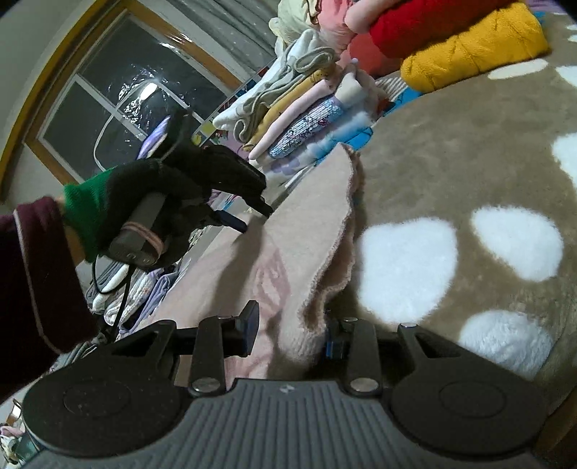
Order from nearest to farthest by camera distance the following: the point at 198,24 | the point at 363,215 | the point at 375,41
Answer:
the point at 363,215
the point at 375,41
the point at 198,24

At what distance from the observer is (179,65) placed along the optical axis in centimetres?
148.0

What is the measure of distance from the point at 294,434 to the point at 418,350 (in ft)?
0.148

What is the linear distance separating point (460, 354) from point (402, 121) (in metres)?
0.233

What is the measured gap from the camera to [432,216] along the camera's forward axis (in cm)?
12.5

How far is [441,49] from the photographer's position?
0.174 metres

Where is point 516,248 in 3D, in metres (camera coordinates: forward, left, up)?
(0.078, -0.092, -0.002)

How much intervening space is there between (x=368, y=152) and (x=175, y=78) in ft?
6.121

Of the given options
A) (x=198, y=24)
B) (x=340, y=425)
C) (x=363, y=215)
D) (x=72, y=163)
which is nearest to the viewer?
(x=340, y=425)

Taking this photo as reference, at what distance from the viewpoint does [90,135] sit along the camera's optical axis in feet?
5.086

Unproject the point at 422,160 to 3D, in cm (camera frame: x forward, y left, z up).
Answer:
(16.2, -9.4, 5.7)

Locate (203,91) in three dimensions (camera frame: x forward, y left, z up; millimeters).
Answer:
(1578, 563, 1049)

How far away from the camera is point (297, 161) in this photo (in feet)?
1.256

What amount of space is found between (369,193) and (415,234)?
68mm

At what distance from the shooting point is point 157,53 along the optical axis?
1.414 meters

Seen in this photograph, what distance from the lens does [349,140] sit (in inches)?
12.06

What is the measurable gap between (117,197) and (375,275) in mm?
182

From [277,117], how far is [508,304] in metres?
0.347

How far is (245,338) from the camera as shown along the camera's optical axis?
0.094 metres

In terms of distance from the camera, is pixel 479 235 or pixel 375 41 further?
pixel 375 41

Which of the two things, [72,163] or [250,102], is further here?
[72,163]

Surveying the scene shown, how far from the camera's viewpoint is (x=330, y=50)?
0.271 metres

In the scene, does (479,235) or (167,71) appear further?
(167,71)
